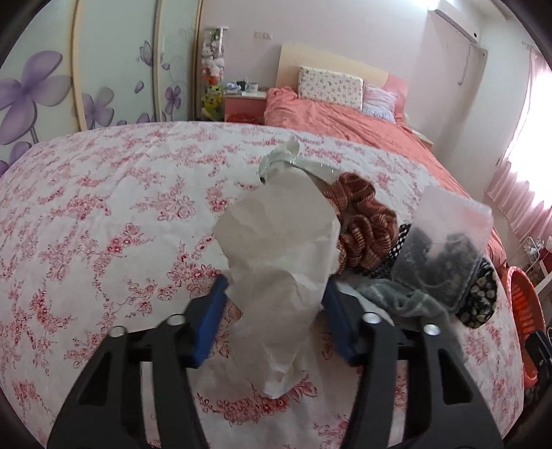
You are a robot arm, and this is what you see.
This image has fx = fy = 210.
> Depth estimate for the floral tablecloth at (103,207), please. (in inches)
6.9 inches
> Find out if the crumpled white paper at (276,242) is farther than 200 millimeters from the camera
no
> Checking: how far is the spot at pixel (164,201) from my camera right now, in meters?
0.196 meters
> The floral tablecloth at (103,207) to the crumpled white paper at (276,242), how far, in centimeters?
20.4 centimeters
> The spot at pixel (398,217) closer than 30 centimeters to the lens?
yes
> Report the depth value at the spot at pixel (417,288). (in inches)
4.9 inches
